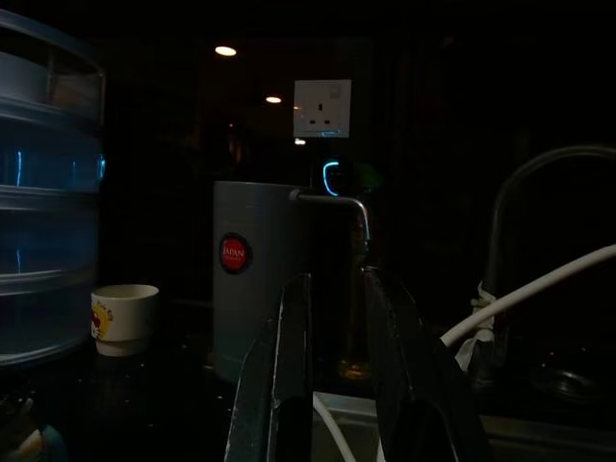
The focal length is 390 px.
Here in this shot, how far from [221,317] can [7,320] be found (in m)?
0.242

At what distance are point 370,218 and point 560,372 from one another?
0.340m

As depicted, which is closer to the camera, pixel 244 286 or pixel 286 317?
pixel 286 317

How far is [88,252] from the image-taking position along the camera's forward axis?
52.5 centimetres

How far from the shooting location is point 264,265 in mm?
438

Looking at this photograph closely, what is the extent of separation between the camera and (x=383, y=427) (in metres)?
0.074

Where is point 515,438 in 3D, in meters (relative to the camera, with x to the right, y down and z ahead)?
(0.222, 0.233, 0.403)

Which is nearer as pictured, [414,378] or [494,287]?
[414,378]

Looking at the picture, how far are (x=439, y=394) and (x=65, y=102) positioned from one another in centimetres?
56.0

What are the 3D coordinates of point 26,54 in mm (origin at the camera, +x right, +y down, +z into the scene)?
(-327, -192, 446)

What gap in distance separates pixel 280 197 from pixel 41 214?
29.3 centimetres

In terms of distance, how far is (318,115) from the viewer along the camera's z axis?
544 mm

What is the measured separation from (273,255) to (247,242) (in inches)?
1.32

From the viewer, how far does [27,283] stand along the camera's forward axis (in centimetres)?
42.9

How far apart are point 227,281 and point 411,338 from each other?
1.278 feet

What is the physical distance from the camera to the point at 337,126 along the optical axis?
54.0 cm

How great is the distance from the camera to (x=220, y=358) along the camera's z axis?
0.468m

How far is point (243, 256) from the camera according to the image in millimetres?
435

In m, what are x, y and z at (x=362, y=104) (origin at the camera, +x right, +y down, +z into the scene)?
(0.076, -0.161, 0.533)

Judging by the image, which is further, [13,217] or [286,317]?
[13,217]

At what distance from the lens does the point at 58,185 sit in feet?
1.605
